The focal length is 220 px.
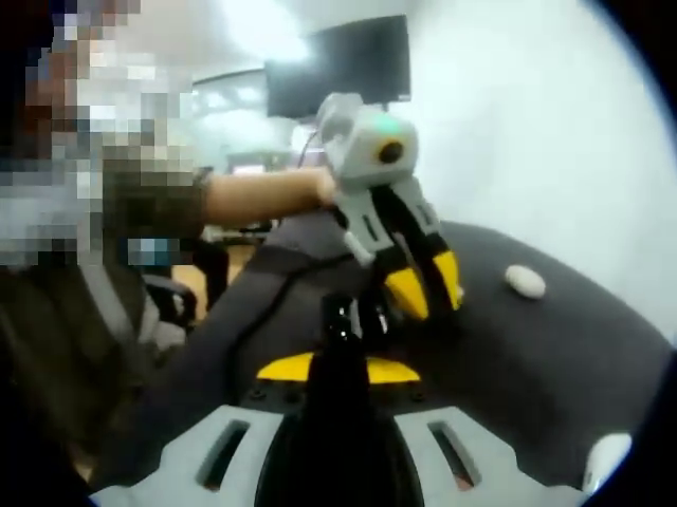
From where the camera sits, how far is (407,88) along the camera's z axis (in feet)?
1.664

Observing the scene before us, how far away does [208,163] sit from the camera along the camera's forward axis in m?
2.282

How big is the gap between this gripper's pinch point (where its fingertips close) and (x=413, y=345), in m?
0.043

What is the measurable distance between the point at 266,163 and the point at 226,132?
2.270 feet

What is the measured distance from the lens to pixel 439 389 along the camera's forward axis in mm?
102

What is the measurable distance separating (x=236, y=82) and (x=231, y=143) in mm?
857

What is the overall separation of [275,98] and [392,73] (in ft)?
1.763

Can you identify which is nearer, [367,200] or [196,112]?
[367,200]

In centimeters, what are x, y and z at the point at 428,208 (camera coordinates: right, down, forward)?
(8.5, -4.3, 19.6)

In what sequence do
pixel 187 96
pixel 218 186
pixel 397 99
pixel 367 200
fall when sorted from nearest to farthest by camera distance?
pixel 367 200 < pixel 218 186 < pixel 397 99 < pixel 187 96

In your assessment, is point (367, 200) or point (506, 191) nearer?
point (367, 200)

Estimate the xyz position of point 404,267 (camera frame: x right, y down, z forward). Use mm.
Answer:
(51, 10, 167)

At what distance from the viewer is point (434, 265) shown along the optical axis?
175mm

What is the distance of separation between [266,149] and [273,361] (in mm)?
2693

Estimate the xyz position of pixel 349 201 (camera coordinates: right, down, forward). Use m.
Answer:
(0.009, -0.047, 0.191)

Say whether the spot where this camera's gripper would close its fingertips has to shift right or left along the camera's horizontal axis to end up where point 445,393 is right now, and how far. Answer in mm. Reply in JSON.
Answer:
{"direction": "right", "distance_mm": 49}

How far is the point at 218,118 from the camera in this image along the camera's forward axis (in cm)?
213.2

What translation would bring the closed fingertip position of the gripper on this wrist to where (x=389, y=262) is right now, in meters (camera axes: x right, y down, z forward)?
(0.028, -0.049, 0.041)

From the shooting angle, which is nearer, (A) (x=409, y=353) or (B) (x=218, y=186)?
(A) (x=409, y=353)

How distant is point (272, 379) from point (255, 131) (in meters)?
2.813

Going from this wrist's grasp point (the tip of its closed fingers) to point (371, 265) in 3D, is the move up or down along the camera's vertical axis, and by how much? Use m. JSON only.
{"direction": "up", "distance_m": 0.047}

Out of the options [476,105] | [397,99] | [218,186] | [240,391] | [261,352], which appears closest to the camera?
[240,391]

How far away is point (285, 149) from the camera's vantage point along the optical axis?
7.725 feet

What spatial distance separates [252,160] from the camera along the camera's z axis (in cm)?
234.5

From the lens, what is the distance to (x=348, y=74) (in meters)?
0.588

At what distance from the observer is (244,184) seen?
0.289 meters

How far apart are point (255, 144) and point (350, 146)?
265.9 cm
